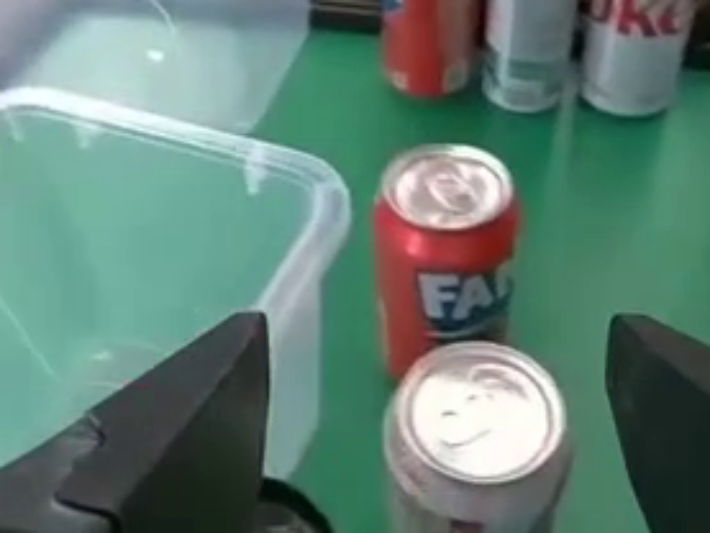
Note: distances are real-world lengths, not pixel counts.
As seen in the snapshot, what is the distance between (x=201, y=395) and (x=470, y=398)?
0.220 m

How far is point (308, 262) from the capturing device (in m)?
0.306

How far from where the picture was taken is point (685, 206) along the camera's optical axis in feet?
1.703

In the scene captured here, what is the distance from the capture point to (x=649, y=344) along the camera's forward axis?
0.094 metres

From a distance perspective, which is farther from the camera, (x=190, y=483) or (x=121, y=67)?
(x=121, y=67)

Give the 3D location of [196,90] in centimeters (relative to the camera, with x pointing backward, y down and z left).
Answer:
(-57.3, -12.3, 11.1)

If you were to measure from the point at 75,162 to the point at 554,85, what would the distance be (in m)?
0.342

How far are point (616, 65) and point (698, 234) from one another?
0.130 meters

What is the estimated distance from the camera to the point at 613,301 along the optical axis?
0.471 metres

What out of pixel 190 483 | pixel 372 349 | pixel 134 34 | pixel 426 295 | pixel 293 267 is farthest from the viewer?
pixel 134 34

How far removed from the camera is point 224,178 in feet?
1.161

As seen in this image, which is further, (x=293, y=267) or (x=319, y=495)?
(x=319, y=495)

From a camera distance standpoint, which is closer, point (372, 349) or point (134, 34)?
point (372, 349)

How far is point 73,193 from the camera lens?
1.316 ft

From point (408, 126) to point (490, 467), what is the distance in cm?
35.4

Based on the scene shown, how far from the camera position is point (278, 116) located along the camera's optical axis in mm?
602

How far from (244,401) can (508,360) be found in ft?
0.719

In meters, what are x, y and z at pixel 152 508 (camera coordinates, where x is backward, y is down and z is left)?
(-0.066, 0.019, 0.016)

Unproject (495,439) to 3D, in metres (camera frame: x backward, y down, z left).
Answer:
(-0.280, 0.057, -0.047)

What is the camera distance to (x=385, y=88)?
2.034ft

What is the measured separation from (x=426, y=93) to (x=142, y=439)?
55.2cm

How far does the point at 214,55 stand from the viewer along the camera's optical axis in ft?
1.784

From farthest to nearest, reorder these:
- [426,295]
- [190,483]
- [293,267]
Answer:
[426,295] > [293,267] > [190,483]
